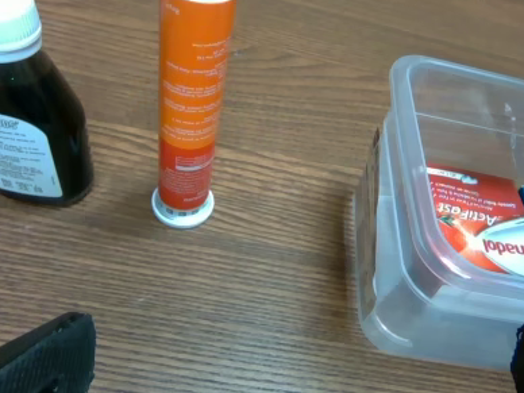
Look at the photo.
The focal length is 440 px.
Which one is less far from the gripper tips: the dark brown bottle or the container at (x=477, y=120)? dark brown bottle
